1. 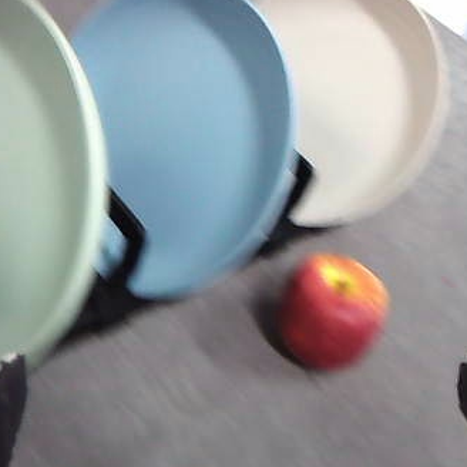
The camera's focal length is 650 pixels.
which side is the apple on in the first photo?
right

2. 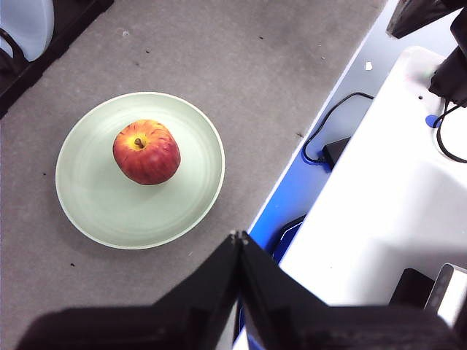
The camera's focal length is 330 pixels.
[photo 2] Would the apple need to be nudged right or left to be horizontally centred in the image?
right

